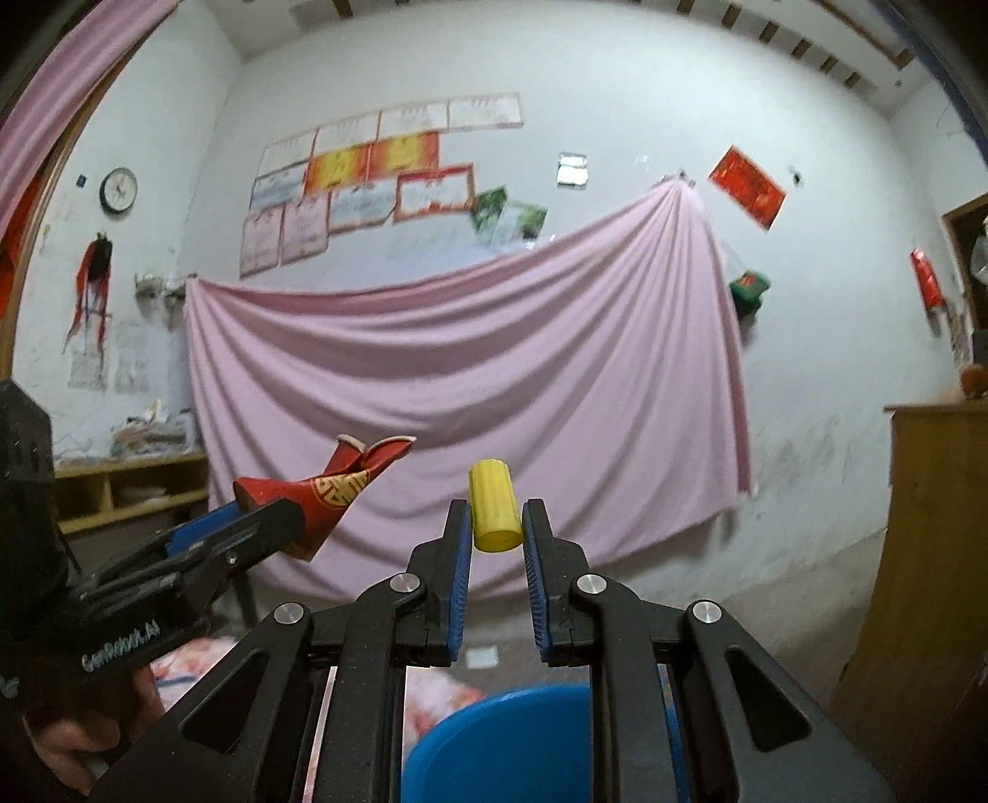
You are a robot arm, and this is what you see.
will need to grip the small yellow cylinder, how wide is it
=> approx. 0.5 in
